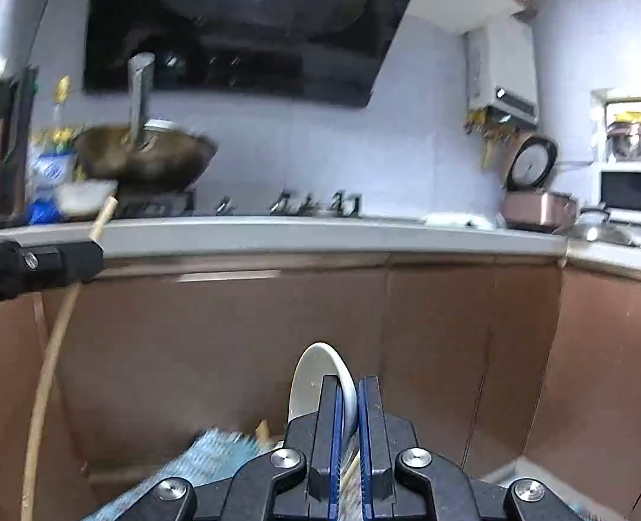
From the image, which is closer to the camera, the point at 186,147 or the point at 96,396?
the point at 96,396

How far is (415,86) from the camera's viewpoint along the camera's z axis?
1260mm

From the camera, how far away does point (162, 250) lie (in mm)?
476

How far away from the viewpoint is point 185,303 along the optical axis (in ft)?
1.649

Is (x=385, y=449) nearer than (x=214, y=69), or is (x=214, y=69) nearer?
(x=385, y=449)

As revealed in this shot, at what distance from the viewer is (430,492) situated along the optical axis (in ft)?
0.208

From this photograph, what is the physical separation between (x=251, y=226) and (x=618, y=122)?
1478mm

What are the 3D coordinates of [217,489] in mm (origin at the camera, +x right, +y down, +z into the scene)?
(-25, 51, 69)

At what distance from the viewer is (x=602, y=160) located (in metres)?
1.157

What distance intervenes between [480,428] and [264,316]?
666 mm

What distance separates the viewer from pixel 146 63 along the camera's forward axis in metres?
0.377

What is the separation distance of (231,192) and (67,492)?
0.895m

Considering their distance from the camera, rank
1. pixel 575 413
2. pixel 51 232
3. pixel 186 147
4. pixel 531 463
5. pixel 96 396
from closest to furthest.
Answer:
pixel 51 232, pixel 96 396, pixel 186 147, pixel 575 413, pixel 531 463

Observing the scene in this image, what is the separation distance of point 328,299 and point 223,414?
0.258 meters

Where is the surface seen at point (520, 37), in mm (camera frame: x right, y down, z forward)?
(874, -1052, 1258)

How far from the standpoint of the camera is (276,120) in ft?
3.560

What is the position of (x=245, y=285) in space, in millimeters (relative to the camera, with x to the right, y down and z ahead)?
(-112, 36, 535)

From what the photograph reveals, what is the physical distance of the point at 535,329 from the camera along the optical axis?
2.773 feet

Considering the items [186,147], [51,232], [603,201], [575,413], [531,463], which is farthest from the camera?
[603,201]

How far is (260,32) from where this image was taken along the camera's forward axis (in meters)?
0.833

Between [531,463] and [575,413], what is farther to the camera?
[531,463]

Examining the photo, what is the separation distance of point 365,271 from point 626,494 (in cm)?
95.0

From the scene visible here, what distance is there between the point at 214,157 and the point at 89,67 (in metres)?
0.486
